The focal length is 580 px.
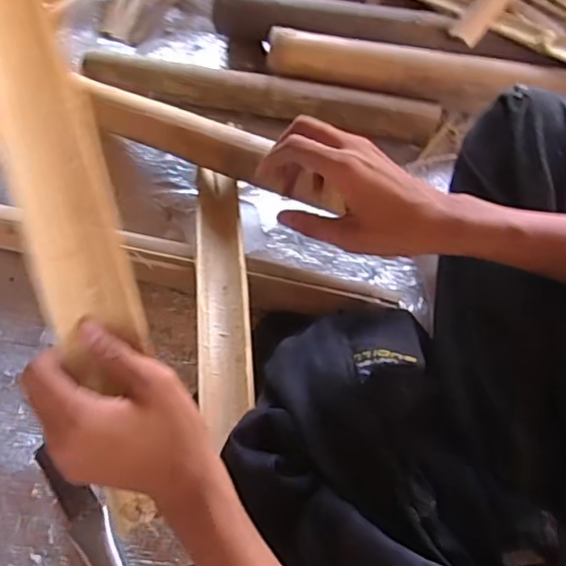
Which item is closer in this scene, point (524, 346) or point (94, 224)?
point (94, 224)

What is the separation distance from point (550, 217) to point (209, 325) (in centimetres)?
32.4

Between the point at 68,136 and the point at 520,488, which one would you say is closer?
the point at 68,136

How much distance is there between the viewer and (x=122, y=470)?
38.3cm

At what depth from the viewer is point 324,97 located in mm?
769

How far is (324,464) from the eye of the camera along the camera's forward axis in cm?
46.0

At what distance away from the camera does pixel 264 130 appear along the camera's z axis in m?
0.826

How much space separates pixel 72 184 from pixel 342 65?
1.684 feet

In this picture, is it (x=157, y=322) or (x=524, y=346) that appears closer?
(x=524, y=346)

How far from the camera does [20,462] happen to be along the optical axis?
1.932ft

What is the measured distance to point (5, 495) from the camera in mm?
573

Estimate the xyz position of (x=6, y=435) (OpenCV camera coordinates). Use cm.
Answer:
(-29.1, 16.0, 60.5)

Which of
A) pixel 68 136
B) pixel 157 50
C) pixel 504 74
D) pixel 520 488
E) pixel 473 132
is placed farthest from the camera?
pixel 157 50

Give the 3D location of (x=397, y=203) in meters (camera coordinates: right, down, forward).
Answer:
(0.089, -0.062, 0.449)

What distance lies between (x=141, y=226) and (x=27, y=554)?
0.388 meters

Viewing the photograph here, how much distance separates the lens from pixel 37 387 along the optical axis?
37.1cm

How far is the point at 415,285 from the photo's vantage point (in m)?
0.681

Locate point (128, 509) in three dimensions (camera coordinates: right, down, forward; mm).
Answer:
(-123, 180, 461)

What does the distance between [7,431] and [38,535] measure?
0.114 metres

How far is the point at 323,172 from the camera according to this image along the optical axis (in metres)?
0.456

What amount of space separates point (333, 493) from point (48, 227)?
0.914ft

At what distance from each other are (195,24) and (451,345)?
0.724 metres

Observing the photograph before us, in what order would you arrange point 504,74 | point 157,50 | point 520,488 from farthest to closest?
point 157,50
point 504,74
point 520,488
